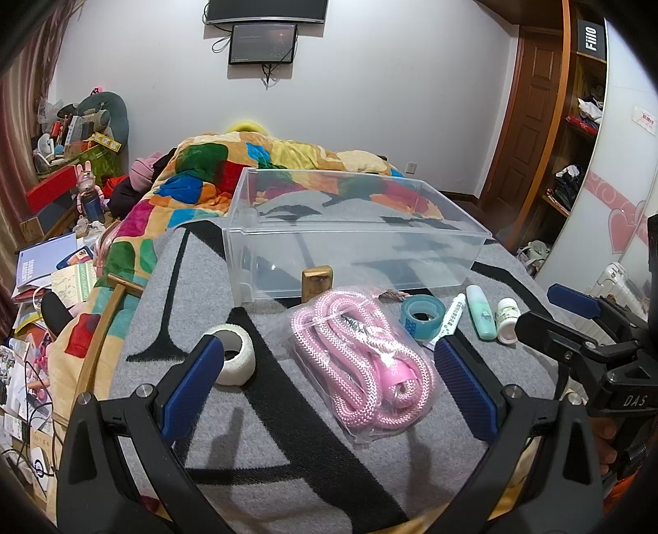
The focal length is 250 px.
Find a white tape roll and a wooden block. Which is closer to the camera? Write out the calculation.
White tape roll: at (238, 369), depth ≈ 14.0 cm
Wooden block: at (316, 279), depth ≈ 19.5 cm
Compare the depths: 14.0 < 19.5
Closer: white tape roll
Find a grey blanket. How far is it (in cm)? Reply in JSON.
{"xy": [266, 451], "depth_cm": 11.4}
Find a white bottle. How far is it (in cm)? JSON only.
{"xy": [508, 314], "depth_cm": 19.3}
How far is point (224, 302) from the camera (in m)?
0.207
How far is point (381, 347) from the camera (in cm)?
16.2
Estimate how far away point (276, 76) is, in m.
1.248
